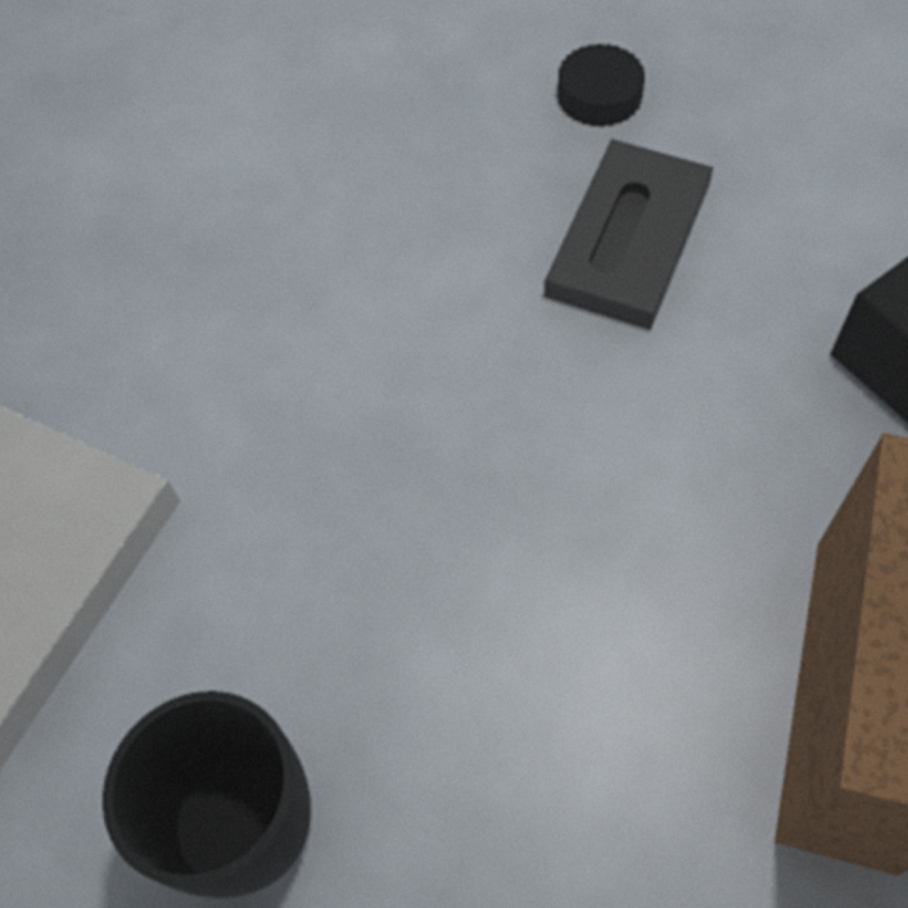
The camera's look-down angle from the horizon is 61°.
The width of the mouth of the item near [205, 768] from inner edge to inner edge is 0.042 meters.
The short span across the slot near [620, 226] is 0.011 meters.
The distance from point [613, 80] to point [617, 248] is 0.079 meters.
